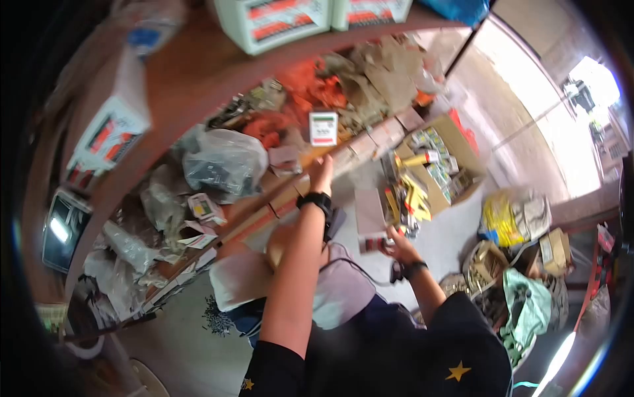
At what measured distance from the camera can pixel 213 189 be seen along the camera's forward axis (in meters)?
0.474

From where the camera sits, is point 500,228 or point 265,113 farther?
point 500,228

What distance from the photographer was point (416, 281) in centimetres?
43.4

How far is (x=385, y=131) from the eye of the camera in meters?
0.786

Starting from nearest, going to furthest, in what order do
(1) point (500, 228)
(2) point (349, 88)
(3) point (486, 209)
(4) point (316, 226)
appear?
(4) point (316, 226)
(2) point (349, 88)
(1) point (500, 228)
(3) point (486, 209)

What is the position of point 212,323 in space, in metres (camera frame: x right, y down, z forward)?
(-0.493, 0.534, 0.669)

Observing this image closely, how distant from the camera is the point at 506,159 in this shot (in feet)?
3.073

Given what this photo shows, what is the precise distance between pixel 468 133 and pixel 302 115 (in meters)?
0.960

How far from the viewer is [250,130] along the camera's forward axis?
0.468 m

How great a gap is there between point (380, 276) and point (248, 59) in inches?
33.76

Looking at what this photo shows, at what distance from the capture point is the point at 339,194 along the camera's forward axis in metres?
0.853

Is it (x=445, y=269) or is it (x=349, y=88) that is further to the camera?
(x=445, y=269)

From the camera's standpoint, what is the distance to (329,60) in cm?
51.5

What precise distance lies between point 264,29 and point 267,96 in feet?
1.217

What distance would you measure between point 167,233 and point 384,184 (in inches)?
33.86

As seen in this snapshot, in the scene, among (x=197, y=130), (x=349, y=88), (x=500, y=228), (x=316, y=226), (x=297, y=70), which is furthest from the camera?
(x=500, y=228)

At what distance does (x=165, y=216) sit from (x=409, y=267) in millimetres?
653

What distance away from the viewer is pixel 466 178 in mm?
849

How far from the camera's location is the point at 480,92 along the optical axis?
1.110 m

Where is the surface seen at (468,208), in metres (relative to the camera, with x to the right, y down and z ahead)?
(0.735, 0.034, 0.860)

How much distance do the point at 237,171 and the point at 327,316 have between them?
380 millimetres

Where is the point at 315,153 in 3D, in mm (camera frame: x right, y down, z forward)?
(-28, -140, 581)

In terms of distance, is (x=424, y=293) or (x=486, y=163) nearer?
(x=424, y=293)
